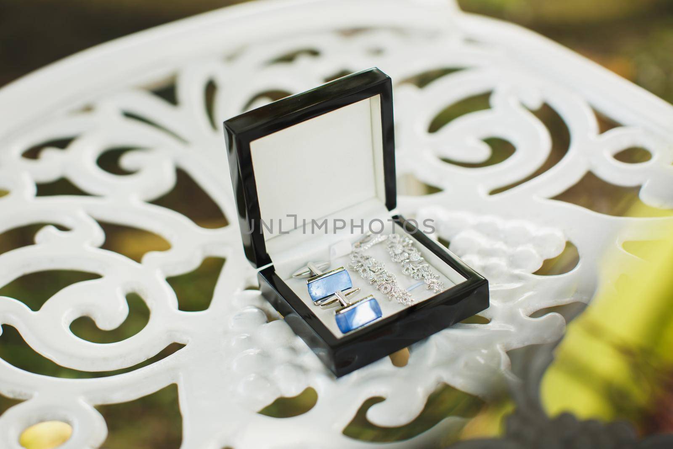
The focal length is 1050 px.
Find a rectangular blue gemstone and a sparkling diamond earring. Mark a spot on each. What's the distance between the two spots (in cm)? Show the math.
Rectangular blue gemstone: pixel (358, 315), depth ≈ 43.8 cm
Sparkling diamond earring: pixel (379, 277), depth ≈ 47.1 cm
Offset across the image ≈ 1.7 cm
Depth offset = 47.1 − 43.8 = 3.3 cm
Total distance = √(offset across the image² + depth offset²) = √(1.7² + 3.3²) = 3.7 cm
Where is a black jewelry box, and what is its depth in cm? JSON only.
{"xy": [324, 211], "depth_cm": 49.4}
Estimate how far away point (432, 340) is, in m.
0.449
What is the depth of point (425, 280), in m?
0.465
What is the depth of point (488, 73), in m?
0.606
